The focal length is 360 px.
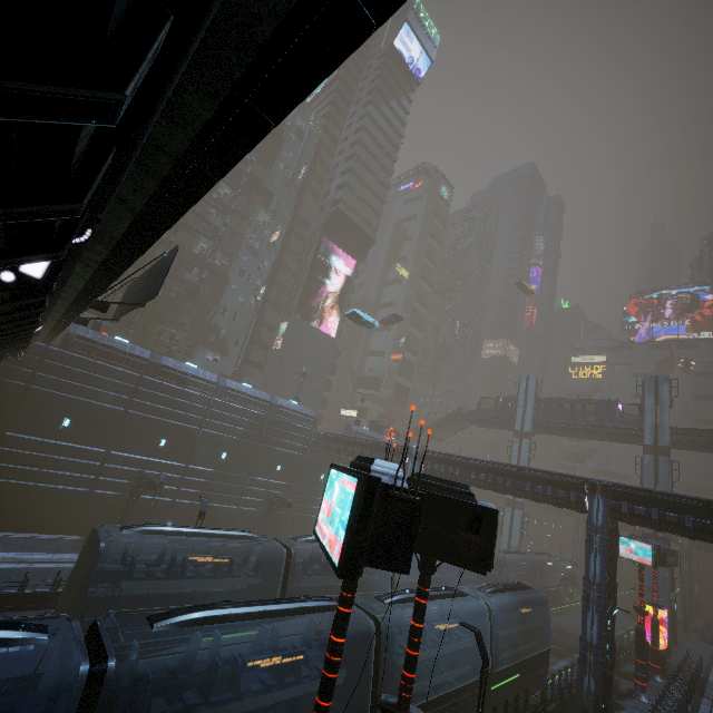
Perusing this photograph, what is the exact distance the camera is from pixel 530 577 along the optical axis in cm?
3788

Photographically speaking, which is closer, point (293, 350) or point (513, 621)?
point (513, 621)

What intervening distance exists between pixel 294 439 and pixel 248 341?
19.9 metres

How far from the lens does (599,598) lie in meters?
19.6

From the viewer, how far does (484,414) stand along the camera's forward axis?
54.5m

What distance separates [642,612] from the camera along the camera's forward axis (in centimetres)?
2405

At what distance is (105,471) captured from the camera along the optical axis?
26.5 meters

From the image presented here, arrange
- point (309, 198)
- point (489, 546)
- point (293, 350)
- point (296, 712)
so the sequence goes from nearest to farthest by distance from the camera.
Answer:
point (489, 546)
point (296, 712)
point (293, 350)
point (309, 198)

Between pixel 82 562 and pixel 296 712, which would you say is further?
pixel 82 562

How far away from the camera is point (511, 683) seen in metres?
17.7

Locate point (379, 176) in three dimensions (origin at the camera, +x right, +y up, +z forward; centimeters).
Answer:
(393, 3094, 6131)

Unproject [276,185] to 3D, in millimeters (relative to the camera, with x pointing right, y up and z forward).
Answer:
(-11696, 25109, 52344)

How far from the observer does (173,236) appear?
40.2m

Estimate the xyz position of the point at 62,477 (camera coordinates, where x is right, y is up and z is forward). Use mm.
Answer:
(-20406, -8402, 24781)

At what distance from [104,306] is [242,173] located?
1783 inches

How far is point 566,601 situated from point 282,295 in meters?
55.2

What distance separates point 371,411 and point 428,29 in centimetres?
7458

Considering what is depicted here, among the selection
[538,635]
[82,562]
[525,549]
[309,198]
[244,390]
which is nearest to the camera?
[82,562]

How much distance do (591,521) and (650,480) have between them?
24061mm

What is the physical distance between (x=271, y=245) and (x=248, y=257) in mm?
4277

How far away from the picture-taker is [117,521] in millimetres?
26766

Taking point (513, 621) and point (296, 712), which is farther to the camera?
point (513, 621)

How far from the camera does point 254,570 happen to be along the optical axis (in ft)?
54.5
